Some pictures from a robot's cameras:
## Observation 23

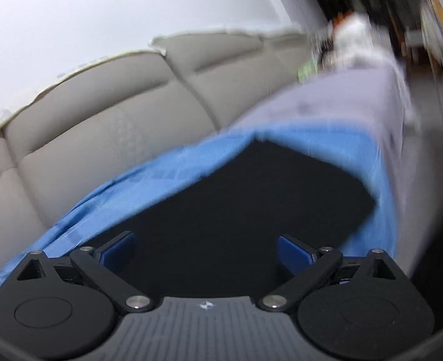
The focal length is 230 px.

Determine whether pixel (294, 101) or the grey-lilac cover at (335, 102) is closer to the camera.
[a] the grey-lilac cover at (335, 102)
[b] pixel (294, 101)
[a] the grey-lilac cover at (335, 102)

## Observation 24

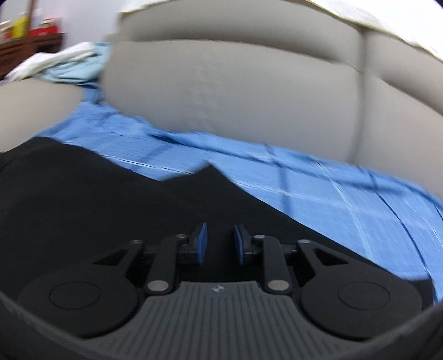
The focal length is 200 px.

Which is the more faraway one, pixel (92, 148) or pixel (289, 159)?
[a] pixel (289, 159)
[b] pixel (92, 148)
[a] pixel (289, 159)

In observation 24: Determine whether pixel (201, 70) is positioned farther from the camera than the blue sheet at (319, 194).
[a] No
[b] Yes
[b] Yes

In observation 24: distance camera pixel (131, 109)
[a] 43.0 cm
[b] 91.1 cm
[a] 43.0 cm

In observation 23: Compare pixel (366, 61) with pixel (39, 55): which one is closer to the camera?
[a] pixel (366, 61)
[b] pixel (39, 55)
[b] pixel (39, 55)

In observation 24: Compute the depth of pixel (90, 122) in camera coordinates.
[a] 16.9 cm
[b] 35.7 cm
[b] 35.7 cm

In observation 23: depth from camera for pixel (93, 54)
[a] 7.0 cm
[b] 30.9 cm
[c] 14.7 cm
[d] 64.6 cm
[d] 64.6 cm

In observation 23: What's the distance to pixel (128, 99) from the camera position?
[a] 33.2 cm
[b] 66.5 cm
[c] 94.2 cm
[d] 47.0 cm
[b] 66.5 cm

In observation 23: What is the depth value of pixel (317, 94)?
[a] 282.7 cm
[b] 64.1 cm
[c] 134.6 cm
[b] 64.1 cm

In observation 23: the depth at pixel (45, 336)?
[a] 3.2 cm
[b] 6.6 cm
[a] 3.2 cm

